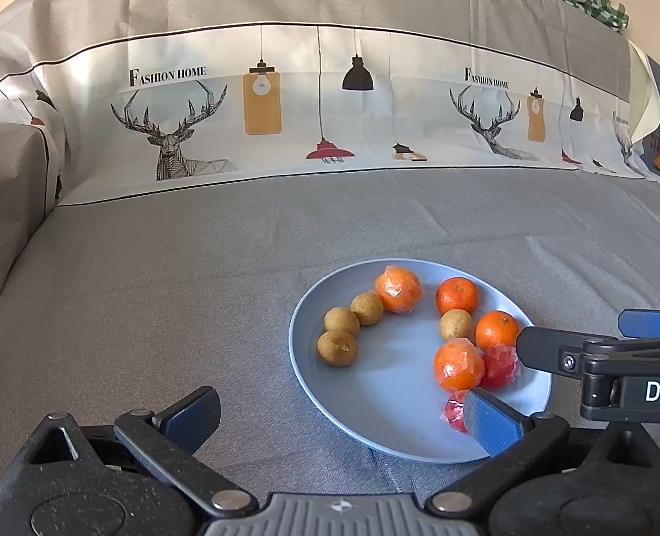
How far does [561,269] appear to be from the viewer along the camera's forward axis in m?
0.392

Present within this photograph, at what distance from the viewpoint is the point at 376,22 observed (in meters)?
0.566

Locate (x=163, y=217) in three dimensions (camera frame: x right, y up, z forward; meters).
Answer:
(-0.201, 0.063, 0.422)

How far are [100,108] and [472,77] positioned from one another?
26.89 inches

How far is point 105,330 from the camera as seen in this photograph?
0.275 meters

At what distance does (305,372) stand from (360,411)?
4.4 cm

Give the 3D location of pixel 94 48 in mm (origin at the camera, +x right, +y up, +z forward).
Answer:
(-369, 353, 429)

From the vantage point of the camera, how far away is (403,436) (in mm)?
218

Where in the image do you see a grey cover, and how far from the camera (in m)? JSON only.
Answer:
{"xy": [152, 277], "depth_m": 0.335}

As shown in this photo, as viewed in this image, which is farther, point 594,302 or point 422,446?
point 594,302

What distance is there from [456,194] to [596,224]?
0.833ft

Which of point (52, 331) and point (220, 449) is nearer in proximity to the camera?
point (220, 449)

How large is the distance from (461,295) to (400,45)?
525 mm

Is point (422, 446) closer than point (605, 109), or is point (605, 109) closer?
point (422, 446)

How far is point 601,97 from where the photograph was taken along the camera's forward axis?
77.7cm

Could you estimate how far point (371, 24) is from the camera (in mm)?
566

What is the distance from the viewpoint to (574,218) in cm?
50.8

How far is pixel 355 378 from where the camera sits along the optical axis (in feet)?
0.837
